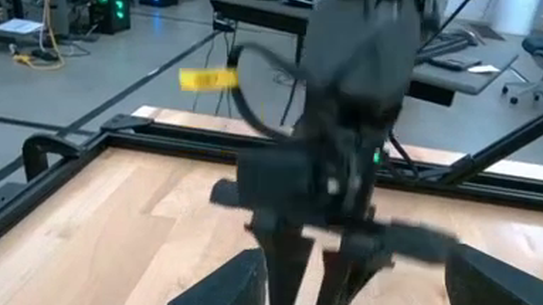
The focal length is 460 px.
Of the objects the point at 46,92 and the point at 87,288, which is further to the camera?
the point at 46,92

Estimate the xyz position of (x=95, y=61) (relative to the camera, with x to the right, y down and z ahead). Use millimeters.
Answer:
(-1491, -770, 4103)

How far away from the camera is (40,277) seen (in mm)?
434

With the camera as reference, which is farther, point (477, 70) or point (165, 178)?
point (477, 70)

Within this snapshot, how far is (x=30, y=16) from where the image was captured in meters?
4.42

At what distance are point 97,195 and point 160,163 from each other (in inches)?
4.40

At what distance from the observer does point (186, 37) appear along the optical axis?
17.046 feet

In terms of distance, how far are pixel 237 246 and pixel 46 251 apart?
0.623ft

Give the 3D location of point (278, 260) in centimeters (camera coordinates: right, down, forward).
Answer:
(0.5, 7.6, 32.0)

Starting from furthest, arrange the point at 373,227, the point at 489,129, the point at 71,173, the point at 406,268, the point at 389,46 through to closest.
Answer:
the point at 489,129
the point at 71,173
the point at 406,268
the point at 373,227
the point at 389,46

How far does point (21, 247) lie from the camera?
47.1 centimetres

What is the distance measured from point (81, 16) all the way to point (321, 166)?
17.207ft

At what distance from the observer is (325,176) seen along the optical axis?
0.27 meters

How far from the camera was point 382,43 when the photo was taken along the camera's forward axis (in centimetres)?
24.7

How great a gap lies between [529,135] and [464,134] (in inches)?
104.08

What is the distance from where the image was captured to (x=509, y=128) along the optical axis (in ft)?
10.57

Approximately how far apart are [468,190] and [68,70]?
376.6 cm

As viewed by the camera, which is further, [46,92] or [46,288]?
[46,92]

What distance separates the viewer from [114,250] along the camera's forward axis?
1.575 ft

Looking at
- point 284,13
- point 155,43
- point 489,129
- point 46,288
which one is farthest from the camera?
point 155,43

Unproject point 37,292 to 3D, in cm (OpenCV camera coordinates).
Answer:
(-20.7, 12.5, 41.7)

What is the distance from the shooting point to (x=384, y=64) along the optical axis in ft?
0.81

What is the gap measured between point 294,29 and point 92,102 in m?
2.39
